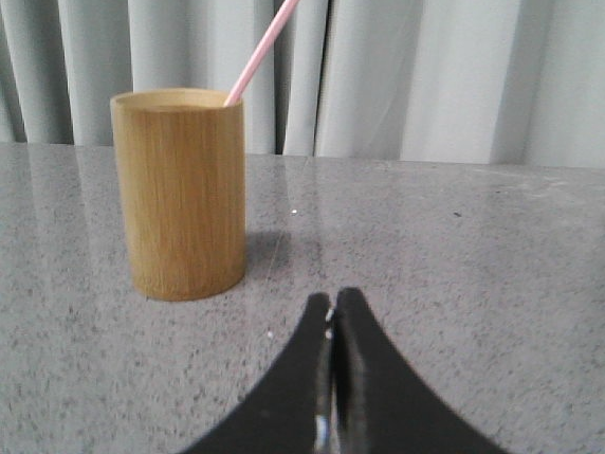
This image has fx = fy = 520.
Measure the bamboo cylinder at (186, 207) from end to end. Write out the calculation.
Real size ≈ 14.9 cm
Opposite edges: (175, 89), (195, 299)
Size in pixels = √((195 - 175)² + (299 - 89)²) = 211 px
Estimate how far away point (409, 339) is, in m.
0.32
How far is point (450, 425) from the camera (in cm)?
6.6
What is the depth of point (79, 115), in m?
0.71
